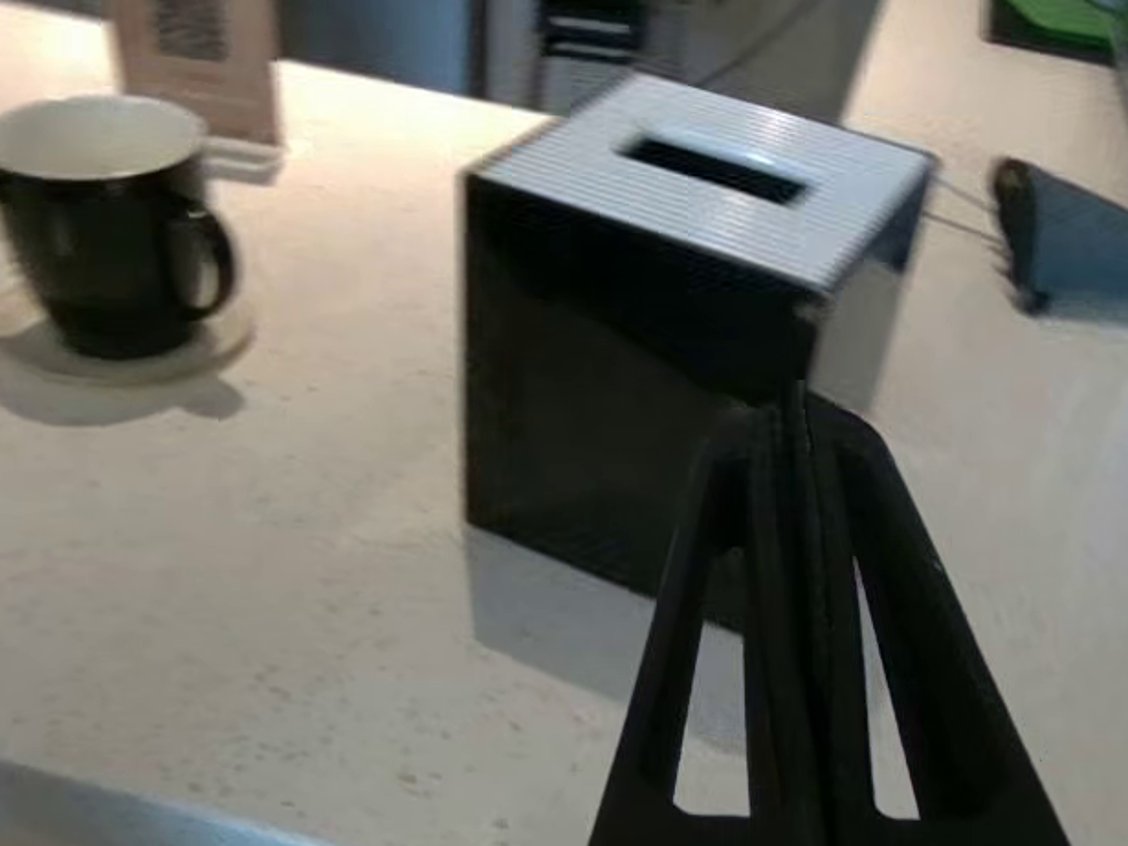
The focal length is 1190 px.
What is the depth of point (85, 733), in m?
0.38
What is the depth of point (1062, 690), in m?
0.45
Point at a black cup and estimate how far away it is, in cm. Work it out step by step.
Position in the image: (121, 246)
Opposite edges: (82, 97), (141, 356)
Size in the image = sqrt((141 - 82)**2 + (356 - 97)**2) = 266 px
True size ~ 11.8 cm
Distance = focal length * true size / size in the image = 1190 * 11.8 / 266 = 52.8 cm
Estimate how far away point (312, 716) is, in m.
0.40
